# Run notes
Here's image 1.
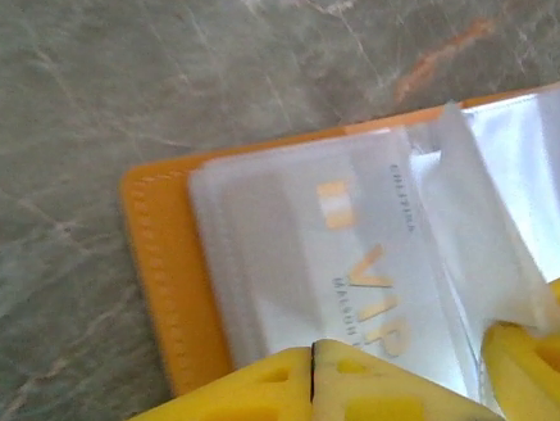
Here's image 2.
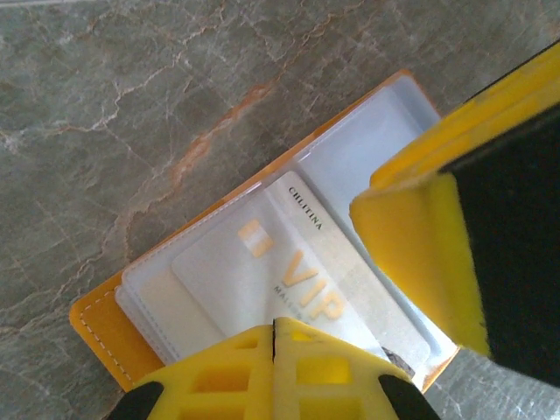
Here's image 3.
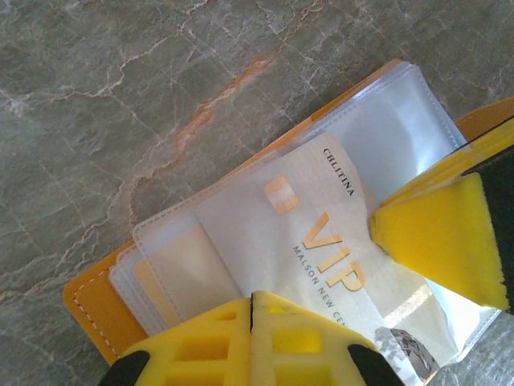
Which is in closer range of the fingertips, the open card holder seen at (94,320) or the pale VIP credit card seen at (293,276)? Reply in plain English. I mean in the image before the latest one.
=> The pale VIP credit card is nearest.
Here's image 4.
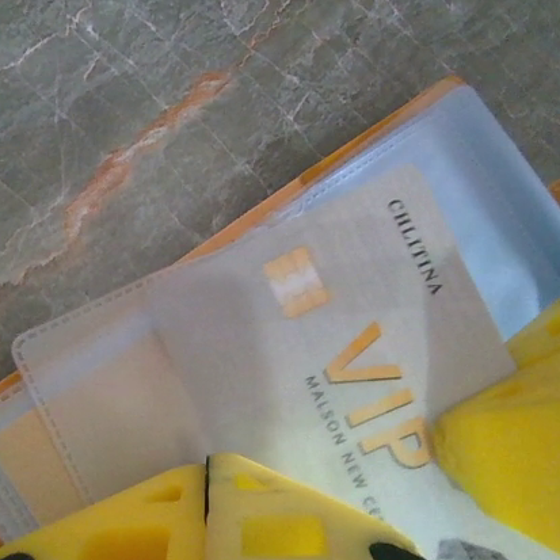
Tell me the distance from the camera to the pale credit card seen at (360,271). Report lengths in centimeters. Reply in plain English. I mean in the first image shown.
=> Roughly 11.9 cm.
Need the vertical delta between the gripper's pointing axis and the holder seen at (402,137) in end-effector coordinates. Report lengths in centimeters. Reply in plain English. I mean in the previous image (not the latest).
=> A correction of 3.7 cm up.
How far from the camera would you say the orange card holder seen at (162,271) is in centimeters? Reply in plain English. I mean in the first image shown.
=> Roughly 10.5 cm from the viewpoint.
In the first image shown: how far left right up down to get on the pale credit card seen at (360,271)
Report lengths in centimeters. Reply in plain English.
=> Roughly 0.9 cm to the right and 0.1 cm up.
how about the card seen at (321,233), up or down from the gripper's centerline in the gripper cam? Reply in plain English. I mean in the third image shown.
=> Go up.
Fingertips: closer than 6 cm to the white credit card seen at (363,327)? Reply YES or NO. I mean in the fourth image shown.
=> YES
